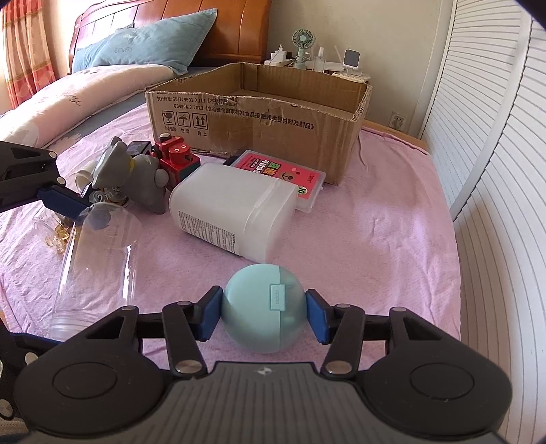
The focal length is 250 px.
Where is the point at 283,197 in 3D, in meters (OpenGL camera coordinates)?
(0.013, 0.026, -0.178)

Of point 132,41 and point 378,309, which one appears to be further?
point 132,41

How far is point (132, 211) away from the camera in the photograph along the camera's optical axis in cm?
22.1

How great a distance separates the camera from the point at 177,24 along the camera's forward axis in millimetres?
830

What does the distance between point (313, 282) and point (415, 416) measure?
0.144m

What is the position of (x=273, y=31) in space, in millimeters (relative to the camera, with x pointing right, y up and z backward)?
(47, 1036, -998)

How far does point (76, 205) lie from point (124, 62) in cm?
122.6

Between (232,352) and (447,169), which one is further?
(447,169)

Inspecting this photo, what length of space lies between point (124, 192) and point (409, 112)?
53.96 inches

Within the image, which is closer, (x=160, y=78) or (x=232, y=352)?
(x=232, y=352)

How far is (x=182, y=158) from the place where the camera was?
21.3 cm

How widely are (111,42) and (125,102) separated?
703 millimetres

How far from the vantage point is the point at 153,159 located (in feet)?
0.672

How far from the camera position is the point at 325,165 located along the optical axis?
239 mm

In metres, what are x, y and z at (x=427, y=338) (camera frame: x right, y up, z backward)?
(0.054, -0.035, -0.066)

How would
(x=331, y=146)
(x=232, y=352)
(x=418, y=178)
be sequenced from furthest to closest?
(x=418, y=178)
(x=331, y=146)
(x=232, y=352)

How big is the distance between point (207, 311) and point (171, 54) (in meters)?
1.161

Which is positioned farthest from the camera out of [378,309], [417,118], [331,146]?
[417,118]

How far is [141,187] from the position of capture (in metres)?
0.197

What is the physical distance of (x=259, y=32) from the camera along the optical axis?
0.891 meters

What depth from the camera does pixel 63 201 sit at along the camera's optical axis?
130 mm

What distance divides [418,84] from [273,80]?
3.356 ft

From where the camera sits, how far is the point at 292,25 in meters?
0.953
